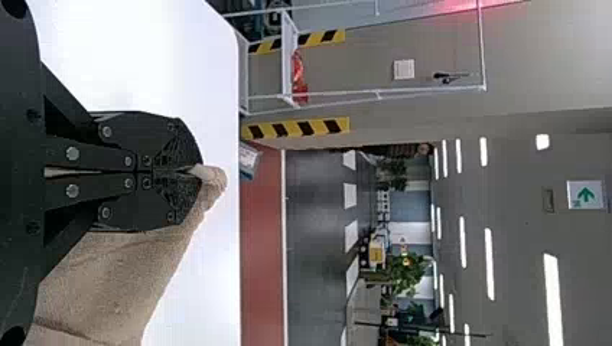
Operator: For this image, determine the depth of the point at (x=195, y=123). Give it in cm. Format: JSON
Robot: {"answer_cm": 48.7}
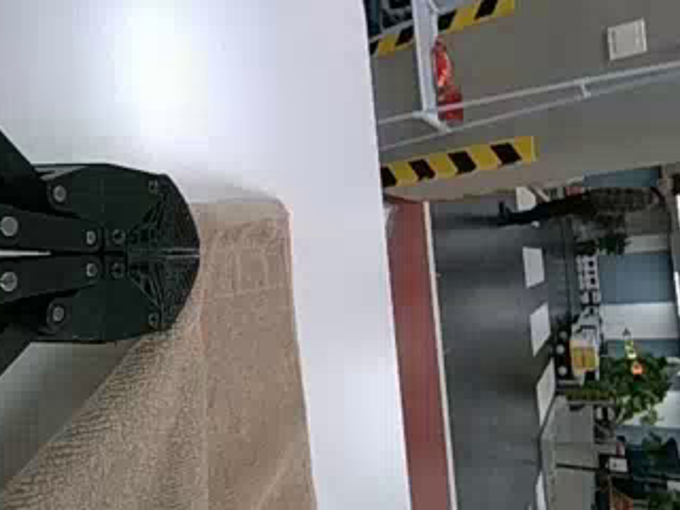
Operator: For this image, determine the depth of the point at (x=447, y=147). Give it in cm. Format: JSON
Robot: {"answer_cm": 200.0}
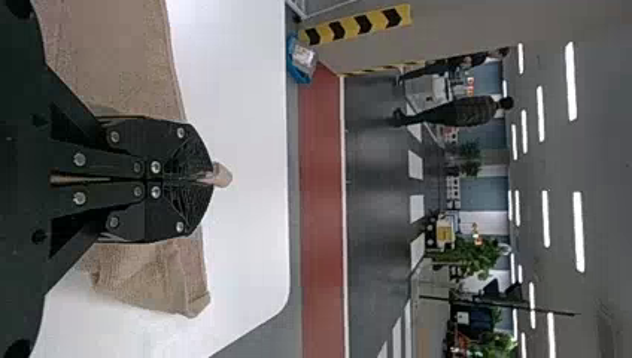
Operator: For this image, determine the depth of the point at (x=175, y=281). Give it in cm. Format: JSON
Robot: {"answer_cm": 31.9}
